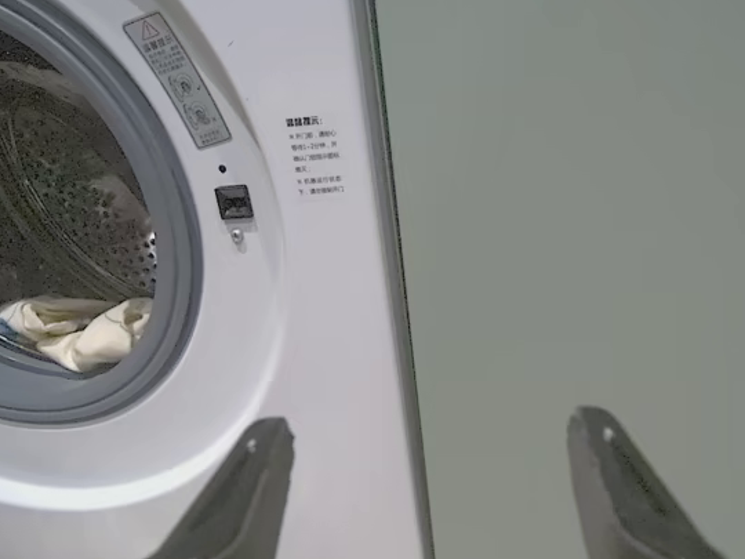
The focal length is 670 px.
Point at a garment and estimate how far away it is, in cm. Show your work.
Pixel: (83, 331)
Endpoints: (72, 370), (74, 298)
Size in pixels = √((74 - 72)² + (370 - 298)²) = 72 px
Physical size ≈ 6.8 cm
Depth = focal length × physical size / size in pixels = 670 × 6.8 / 72 = 63.3 cm
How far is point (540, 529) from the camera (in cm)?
54.3
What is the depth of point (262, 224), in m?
0.456
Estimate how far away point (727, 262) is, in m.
0.426
